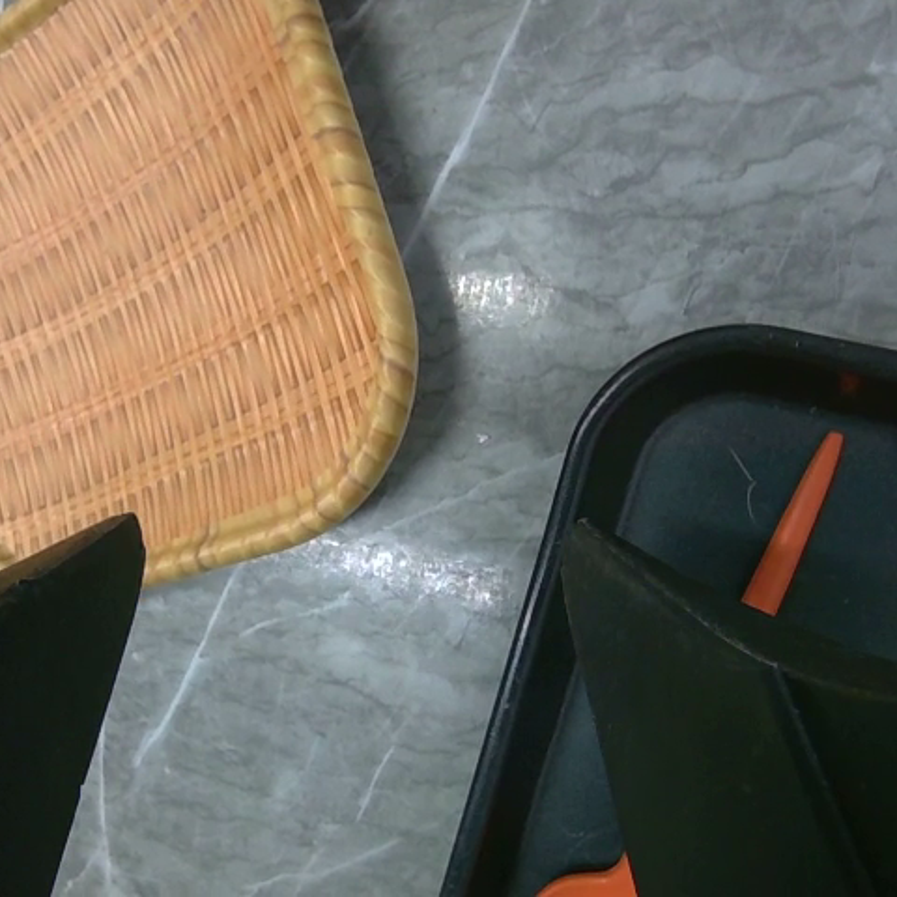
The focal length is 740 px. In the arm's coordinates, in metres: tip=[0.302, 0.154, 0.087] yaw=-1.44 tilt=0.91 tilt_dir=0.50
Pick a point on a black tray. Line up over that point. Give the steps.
Black tray: pixel (692, 447)
Spot straight below the gripper: (466, 495)
Error right in the image ≈ 0.061 m
Error up in the image ≈ 0.015 m
Image right, in the arm's axes = (cos(yaw), sin(yaw)) = (cos(-1.44), sin(-1.44)) = (0.130, -0.991)
Image up, in the arm's axes = (-sin(yaw), cos(yaw)) = (0.991, 0.130)
Move = error right × image right + error up × image up = 0.061 × (0.130, -0.991) + 0.015 × (0.991, 0.130) = (0.023, -0.059) m
New position = tip + move = (0.302, 0.154) + (0.023, -0.059) = (0.325, 0.095) m
Distance to move = √(0.023² + (-0.059)²) = 0.063 m
Lined up already (within 0.02 m)? 0.063 ≥ 0.02, so no
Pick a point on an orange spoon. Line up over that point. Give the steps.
Orange spoon: pixel (776, 569)
Spot straight below the gripper: (466, 495)
Error right in the image ≈ 0.081 m
Error up in the image ≈ -0.015 m
Image right, in the arm's axes = (cos(yaw), sin(yaw)) = (cos(-1.44), sin(-1.44)) = (0.130, -0.991)
Image up, in the arm's axes = (-sin(yaw), cos(yaw)) = (0.991, 0.130)
Move = error right × image right + error up × image up = 0.081 × (0.130, -0.991) + (-0.015) × (0.991, 0.130) = (-0.004, -0.082) m
New position = tip + move = (0.302, 0.154) + (-0.004, -0.082) = (0.298, 0.072) m
Distance to move = √((-0.004)² + (-0.082)²) = 0.082 m
Lined up already (within 0.02 m)? 0.082 ≥ 0.02, so no
